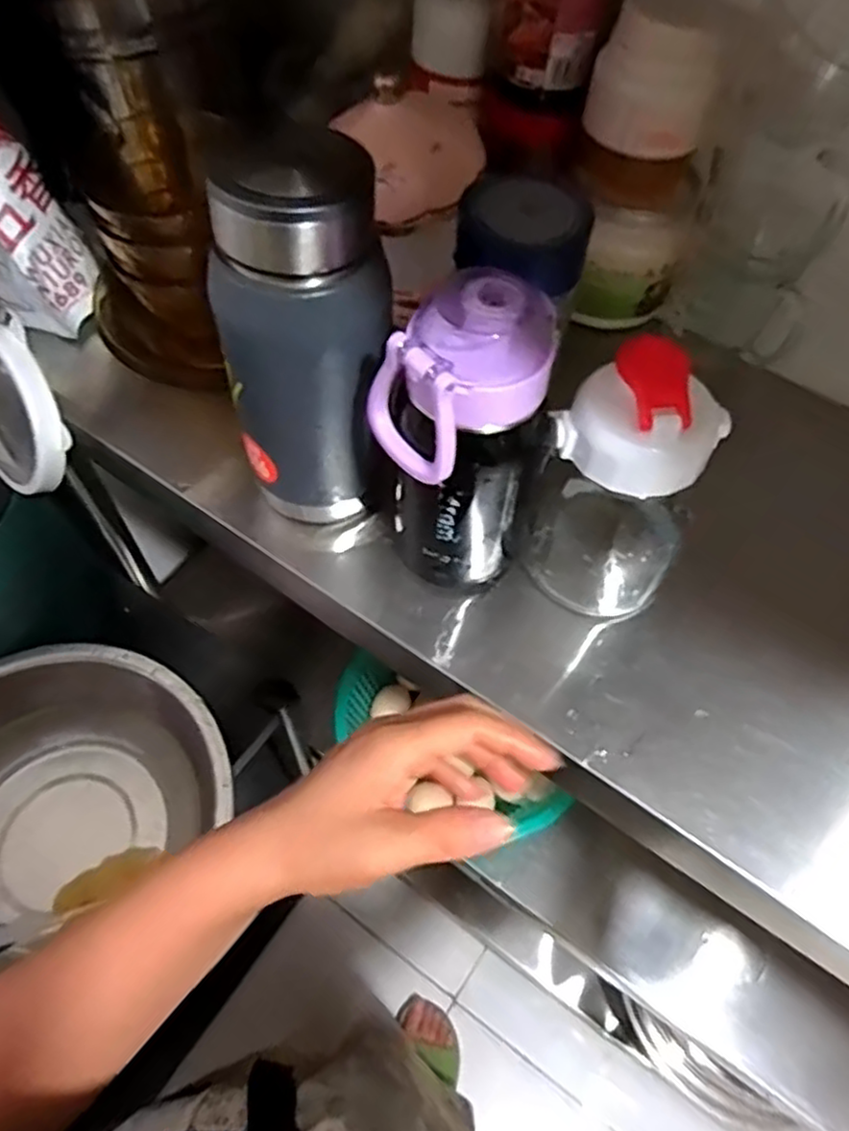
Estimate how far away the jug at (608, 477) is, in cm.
42.1
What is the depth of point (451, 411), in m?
0.357
